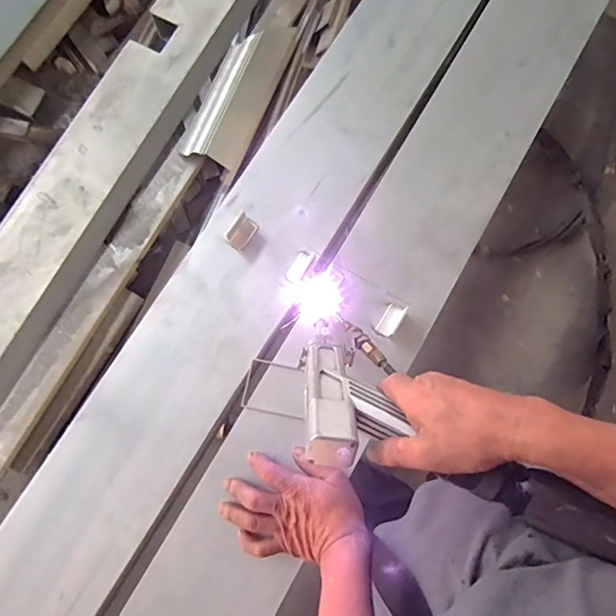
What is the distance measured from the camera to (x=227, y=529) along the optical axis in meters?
0.513

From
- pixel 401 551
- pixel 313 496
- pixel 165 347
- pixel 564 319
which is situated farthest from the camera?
pixel 564 319

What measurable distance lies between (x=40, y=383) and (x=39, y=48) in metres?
1.043

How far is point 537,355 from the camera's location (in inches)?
51.23

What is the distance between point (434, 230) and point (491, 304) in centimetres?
84.0

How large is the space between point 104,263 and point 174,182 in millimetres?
311

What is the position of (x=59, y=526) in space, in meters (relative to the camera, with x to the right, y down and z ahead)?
(-0.287, 0.253, 0.514)

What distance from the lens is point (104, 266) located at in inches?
50.08

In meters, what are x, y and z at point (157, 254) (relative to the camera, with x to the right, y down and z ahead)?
(-0.457, -0.162, 1.348)

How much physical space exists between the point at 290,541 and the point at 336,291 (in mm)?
296

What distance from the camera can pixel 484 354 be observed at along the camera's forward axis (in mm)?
1304

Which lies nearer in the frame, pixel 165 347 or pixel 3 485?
pixel 165 347

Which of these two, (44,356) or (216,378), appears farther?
(44,356)

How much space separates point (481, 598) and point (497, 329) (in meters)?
1.132

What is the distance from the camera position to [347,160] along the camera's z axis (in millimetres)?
593

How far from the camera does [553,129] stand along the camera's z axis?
138.9 cm

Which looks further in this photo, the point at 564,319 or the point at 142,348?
the point at 564,319

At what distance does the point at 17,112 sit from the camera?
1.392 m

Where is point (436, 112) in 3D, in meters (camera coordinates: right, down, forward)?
(0.178, -0.271, 0.616)

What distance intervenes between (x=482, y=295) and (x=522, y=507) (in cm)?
106.0

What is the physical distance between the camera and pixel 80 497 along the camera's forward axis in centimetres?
51.8

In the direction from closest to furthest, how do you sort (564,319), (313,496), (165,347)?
(313,496) → (165,347) → (564,319)

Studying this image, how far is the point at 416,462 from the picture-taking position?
343 millimetres
